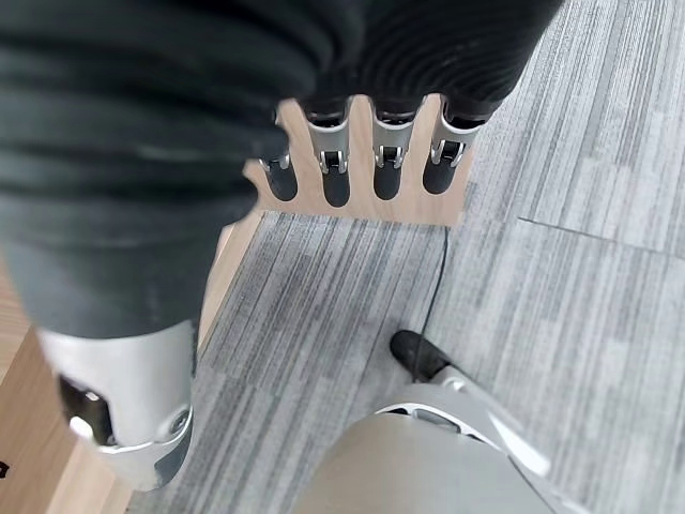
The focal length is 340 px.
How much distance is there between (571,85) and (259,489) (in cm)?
100.0

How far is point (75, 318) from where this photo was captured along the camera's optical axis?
5.7 cm

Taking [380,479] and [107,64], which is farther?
[380,479]

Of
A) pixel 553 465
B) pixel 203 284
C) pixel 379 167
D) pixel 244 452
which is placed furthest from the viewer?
pixel 244 452

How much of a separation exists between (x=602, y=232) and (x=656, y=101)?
0.308 m

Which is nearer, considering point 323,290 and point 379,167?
point 379,167

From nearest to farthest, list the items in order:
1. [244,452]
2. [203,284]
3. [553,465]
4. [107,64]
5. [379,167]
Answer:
[107,64] < [203,284] < [379,167] < [553,465] < [244,452]

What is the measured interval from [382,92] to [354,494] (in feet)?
0.567

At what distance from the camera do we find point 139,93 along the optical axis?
4.4cm

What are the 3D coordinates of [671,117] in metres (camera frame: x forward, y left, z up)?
(0.635, -0.664, 0.299)

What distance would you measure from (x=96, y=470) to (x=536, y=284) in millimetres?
852

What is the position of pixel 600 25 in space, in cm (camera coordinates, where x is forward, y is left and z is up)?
(71.5, -59.3, 53.4)

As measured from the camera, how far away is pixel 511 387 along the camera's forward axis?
57.3 cm

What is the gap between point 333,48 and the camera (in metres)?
0.061

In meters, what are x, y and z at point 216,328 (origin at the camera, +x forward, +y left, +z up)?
(0.709, 0.230, -0.116)

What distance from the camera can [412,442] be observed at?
0.629 feet

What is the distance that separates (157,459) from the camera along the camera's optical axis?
0.101m

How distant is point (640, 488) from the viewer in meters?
0.500

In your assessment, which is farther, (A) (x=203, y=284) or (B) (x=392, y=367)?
(B) (x=392, y=367)

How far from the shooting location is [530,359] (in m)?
0.578

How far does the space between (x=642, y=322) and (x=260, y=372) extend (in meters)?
0.673

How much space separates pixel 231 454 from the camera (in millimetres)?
635
